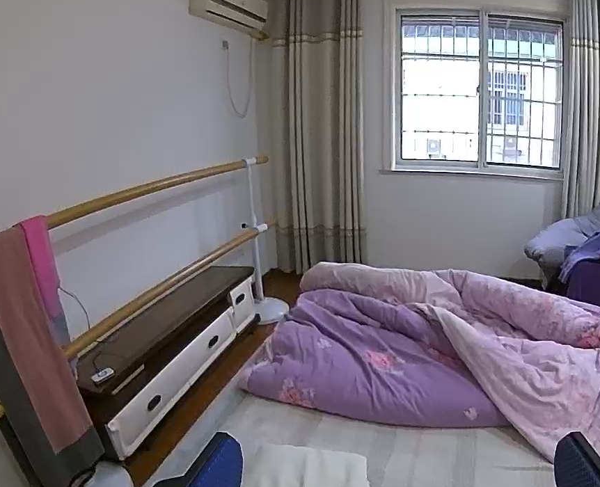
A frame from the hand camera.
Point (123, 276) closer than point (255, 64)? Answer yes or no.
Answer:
Yes
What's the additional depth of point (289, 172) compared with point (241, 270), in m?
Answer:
About 0.80 m
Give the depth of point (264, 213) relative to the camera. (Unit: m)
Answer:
About 3.78 m
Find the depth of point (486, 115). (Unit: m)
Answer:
About 3.17 m
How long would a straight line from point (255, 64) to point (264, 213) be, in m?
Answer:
About 1.34 m
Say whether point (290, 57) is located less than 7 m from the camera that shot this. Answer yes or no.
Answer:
Yes
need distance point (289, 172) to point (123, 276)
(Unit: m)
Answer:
About 1.84 m
